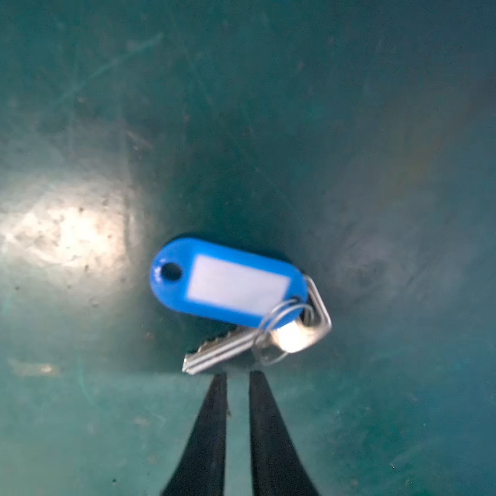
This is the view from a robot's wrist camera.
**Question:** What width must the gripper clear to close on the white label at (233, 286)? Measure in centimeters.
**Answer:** 1.5 centimeters

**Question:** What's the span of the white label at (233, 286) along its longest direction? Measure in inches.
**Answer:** 1.2 inches

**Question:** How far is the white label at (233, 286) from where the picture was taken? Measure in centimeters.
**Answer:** 8.6 centimeters

